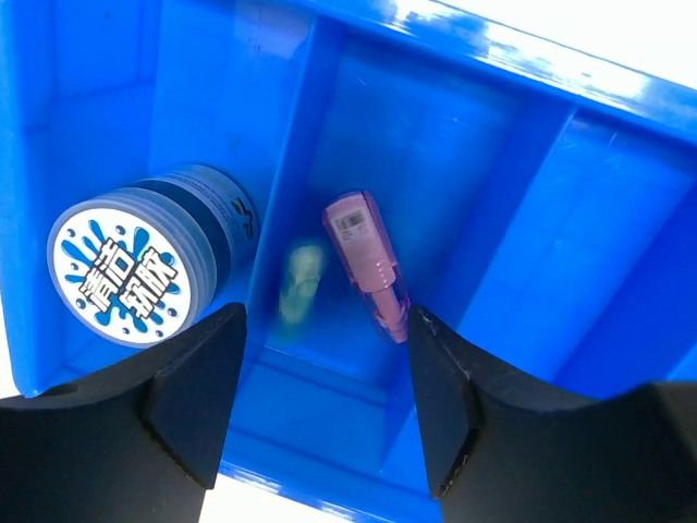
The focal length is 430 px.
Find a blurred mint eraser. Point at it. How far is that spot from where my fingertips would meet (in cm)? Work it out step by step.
Where the fingertips would meet: pixel (324, 313), depth ≈ 14.9 cm
Blurred mint eraser: pixel (303, 282), depth ≈ 22.0 cm
Ahead = object depth − fingertip depth = 22.0 − 14.9 = 7.1 cm
Right of the fingertips ≈ -1.4 cm
Down from the fingertips ≈ -0.8 cm
Straight-line distance = √(ahead² + right² + down²) = √(7.1² + (-1.4)² + (-0.8)²) = 7.3 cm
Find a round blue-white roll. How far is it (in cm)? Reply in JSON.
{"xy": [131, 267], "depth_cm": 16.4}
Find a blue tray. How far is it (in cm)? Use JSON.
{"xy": [610, 219], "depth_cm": 19.5}
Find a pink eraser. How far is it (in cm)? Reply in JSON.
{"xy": [368, 262], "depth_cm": 20.9}
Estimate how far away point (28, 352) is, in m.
0.182
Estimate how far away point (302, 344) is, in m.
0.255
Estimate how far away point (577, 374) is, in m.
0.223
